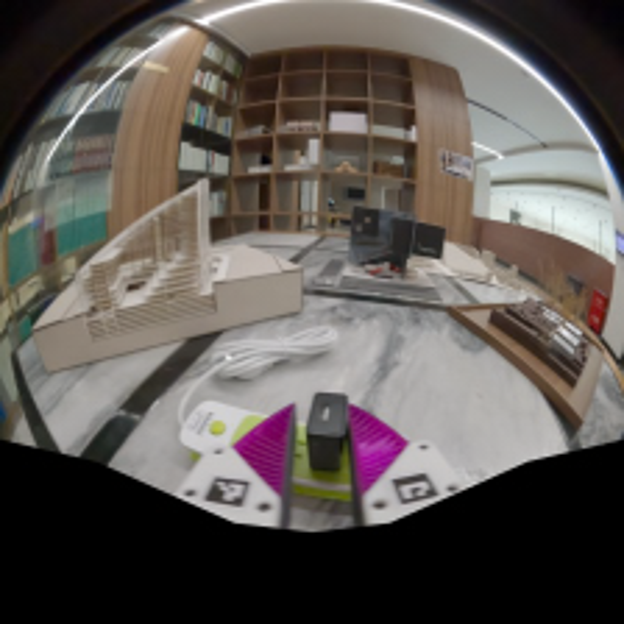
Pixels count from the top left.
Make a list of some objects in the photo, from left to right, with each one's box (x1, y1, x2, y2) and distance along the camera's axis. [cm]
architectural building model: [33, 181, 304, 370], 31.4 cm
white coiled cable: [178, 326, 337, 426], 28.7 cm
black computer monitor: [412, 223, 446, 259], 60.9 cm

